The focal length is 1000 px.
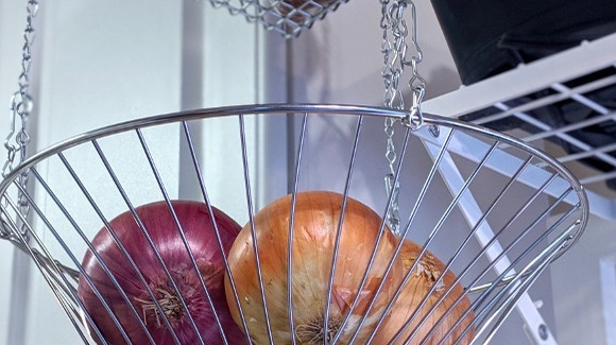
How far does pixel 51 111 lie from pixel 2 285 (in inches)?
6.4

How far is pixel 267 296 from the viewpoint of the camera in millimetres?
465

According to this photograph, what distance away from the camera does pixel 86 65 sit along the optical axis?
35.9 inches

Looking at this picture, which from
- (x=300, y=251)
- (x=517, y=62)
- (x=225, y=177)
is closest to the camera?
(x=300, y=251)

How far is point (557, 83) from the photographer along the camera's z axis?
0.59 meters

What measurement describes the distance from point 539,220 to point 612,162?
0.71 ft

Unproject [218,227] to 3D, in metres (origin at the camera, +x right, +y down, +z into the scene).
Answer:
(-0.05, 0.03, 0.52)

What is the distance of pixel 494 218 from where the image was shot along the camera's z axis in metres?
0.81

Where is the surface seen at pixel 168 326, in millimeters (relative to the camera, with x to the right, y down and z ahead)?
(-67, 74, 478)

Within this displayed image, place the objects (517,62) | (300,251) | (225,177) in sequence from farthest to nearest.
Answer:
(225,177) > (517,62) > (300,251)

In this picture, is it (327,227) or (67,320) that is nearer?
(327,227)

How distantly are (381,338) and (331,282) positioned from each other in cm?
4

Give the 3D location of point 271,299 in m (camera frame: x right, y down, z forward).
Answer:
(-0.02, 0.06, 0.46)

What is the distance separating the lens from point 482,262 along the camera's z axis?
793mm

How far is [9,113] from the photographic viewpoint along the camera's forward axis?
967 mm

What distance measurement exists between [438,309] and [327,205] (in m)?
0.08

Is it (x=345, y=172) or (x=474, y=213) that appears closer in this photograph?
(x=474, y=213)

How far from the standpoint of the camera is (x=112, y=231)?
48 cm

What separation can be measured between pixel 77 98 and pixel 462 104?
0.41 metres

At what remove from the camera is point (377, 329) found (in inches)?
18.2

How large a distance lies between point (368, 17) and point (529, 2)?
25 cm

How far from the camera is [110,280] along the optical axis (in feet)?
1.62
